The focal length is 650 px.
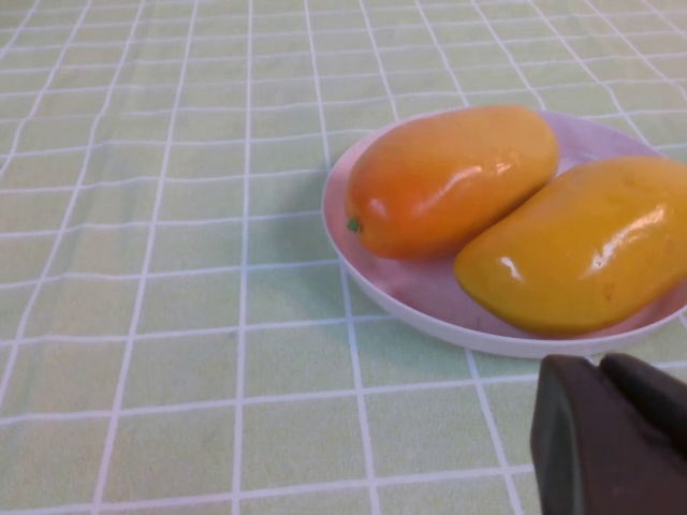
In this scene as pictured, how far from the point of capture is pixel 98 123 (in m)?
0.421

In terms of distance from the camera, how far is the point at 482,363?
26.8 centimetres

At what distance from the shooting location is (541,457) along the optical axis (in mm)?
109

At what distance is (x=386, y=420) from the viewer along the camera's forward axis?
24.9cm

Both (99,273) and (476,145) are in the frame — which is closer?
(476,145)

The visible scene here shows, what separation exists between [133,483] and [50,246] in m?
0.150

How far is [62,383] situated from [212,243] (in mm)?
99

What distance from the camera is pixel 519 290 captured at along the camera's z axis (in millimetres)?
250

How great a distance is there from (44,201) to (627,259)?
29.5 centimetres

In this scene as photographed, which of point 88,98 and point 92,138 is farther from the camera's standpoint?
point 88,98

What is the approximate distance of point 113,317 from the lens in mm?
293

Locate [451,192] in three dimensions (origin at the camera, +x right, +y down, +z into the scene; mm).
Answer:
(48, -31, 276)

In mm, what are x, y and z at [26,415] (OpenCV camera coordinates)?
(-122, 59, 256)

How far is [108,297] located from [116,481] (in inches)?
3.79

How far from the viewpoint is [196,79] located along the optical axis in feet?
1.524

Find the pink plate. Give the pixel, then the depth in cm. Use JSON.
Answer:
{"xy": [429, 304], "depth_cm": 29.2}

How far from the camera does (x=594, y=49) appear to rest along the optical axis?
483 millimetres

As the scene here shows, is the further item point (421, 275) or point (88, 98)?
point (88, 98)
